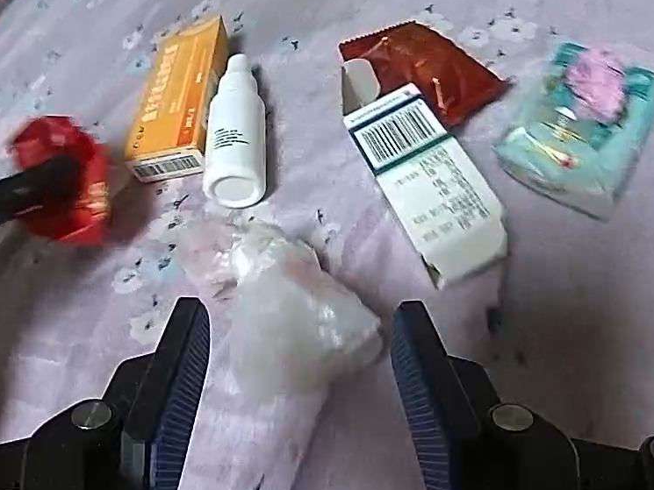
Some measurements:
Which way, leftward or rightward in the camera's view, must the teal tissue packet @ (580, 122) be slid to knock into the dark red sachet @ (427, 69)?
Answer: Leftward
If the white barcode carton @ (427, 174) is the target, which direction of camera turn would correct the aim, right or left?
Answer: Right
